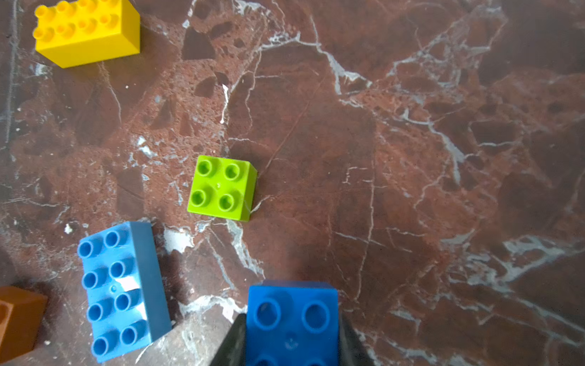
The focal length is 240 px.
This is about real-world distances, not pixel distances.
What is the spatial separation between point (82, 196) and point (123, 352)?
0.101 m

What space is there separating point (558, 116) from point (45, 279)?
337 mm

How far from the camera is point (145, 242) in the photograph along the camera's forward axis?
0.145 meters

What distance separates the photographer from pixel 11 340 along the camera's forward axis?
5.34 inches

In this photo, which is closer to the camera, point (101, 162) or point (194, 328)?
point (194, 328)

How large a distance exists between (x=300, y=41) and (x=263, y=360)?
0.573 ft

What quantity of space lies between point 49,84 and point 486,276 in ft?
1.056

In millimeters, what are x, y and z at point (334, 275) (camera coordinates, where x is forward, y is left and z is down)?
(140, -25, 50)

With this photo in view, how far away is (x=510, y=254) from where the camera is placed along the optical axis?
0.134m

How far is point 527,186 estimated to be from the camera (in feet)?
0.459

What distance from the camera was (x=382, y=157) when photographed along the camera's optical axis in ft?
0.493

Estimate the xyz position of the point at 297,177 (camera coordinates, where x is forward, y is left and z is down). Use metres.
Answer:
(0.153, -0.003, -0.003)

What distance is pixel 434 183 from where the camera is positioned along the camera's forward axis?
145 millimetres

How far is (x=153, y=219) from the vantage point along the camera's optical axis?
156 mm

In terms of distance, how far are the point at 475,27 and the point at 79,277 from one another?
302 mm

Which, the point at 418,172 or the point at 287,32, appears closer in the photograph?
the point at 418,172

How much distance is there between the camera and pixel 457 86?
15.5cm

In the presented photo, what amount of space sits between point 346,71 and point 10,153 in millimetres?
251

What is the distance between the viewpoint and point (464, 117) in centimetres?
15.1

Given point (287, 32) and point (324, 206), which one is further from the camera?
point (287, 32)

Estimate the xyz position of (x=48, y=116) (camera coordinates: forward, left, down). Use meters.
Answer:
(0.177, 0.183, -0.046)
